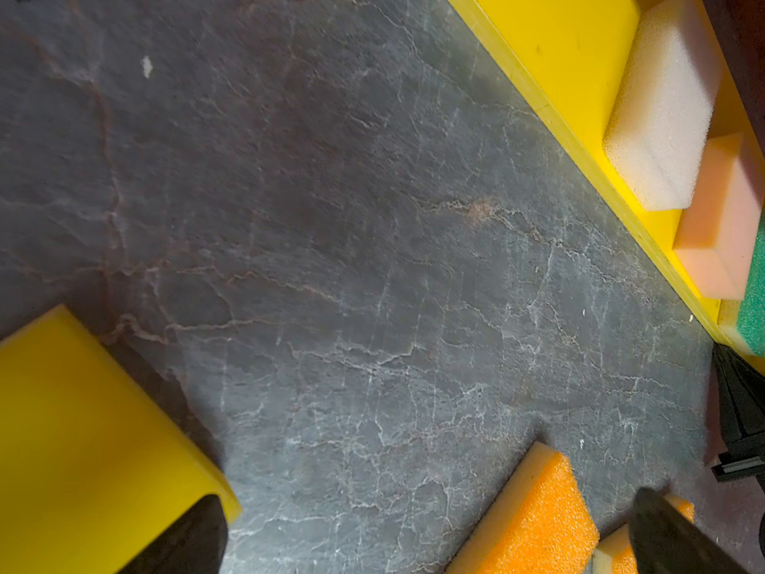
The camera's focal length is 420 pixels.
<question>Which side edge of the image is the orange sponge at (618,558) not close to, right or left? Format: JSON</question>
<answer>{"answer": "left"}</answer>
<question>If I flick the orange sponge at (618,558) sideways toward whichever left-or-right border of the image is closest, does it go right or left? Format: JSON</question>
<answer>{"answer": "right"}</answer>
